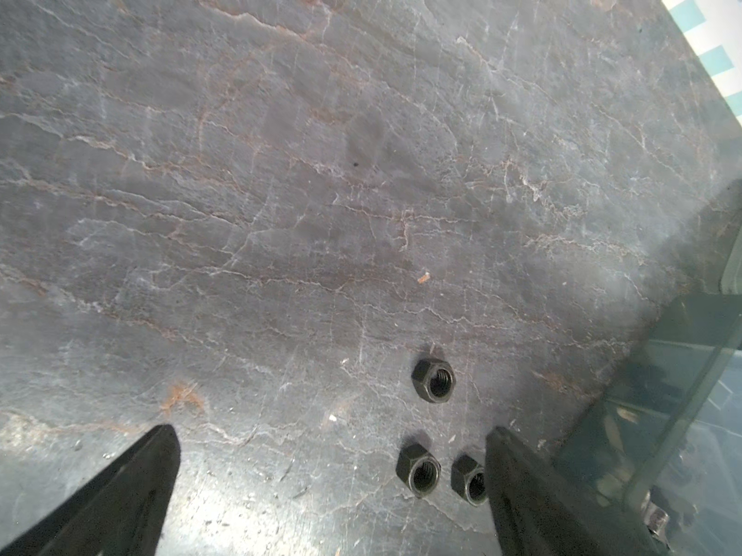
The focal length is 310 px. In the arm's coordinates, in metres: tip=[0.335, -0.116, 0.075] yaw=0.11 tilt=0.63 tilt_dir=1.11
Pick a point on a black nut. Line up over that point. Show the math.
Black nut: at (419, 468)
Where the gripper would land: (280, 385)
Offset right in the image ≈ 0.078 m
Offset up in the image ≈ -0.050 m
Image right, in the arm's axes = (cos(yaw), sin(yaw)) = (cos(0.11), sin(0.11)) = (0.994, 0.110)
Image up, in the arm's axes = (-sin(yaw), cos(yaw)) = (-0.110, 0.994)
Move = offset right × image right + offset up × image up = 0.078 × (0.994, 0.110) + (-0.050) × (-0.110, 0.994) = (0.083, -0.041) m
New position = tip + move = (0.335, -0.116) + (0.083, -0.041) = (0.418, -0.157) m
Distance to move = √(0.083² + (-0.041)²) = 0.093 m
Lined up before the move (within 0.02 m)? 0.093 ≥ 0.02, so no
